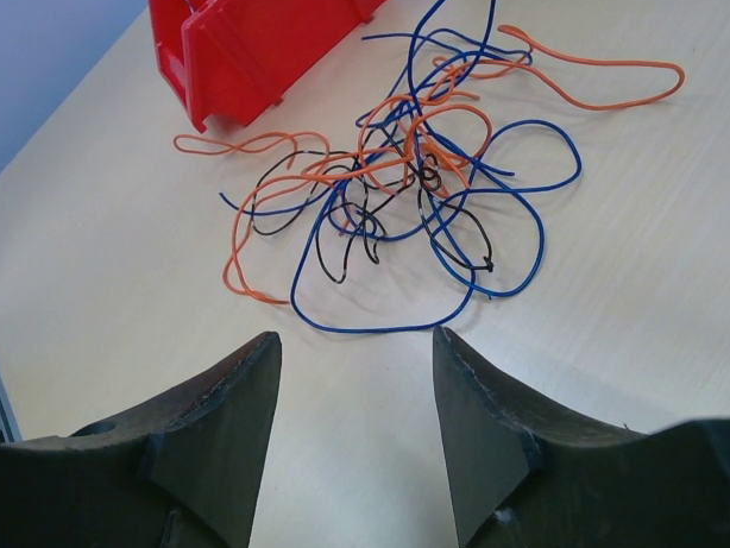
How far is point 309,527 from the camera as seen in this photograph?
191 mm

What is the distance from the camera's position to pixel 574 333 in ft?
0.585

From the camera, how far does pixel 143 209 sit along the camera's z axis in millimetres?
368

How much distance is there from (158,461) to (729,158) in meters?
0.220

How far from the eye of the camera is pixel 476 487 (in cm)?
8.8

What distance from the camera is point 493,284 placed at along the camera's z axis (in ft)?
0.666

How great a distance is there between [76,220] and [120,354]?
0.180 m

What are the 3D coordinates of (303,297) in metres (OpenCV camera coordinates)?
(-0.032, 0.013, 0.250)

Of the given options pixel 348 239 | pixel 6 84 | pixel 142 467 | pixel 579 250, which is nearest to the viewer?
pixel 142 467

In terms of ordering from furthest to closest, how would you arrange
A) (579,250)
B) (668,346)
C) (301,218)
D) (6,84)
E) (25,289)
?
(6,84) → (25,289) → (301,218) → (579,250) → (668,346)

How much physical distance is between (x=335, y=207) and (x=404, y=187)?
44 mm

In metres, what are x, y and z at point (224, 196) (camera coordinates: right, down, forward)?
(-0.089, -0.049, 0.298)

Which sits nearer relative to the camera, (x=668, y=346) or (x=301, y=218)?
(x=668, y=346)

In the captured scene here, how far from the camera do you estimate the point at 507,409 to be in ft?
0.272

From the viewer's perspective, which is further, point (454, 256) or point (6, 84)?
point (6, 84)

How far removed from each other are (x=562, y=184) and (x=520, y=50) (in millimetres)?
99

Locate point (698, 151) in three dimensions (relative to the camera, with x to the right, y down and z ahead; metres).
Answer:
(0.136, -0.050, 0.188)

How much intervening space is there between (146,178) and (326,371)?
263 millimetres

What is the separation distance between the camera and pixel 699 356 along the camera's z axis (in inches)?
6.15

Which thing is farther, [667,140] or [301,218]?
[301,218]

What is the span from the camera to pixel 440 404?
0.437ft

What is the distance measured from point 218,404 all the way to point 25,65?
672mm

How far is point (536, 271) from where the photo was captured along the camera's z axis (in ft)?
0.646
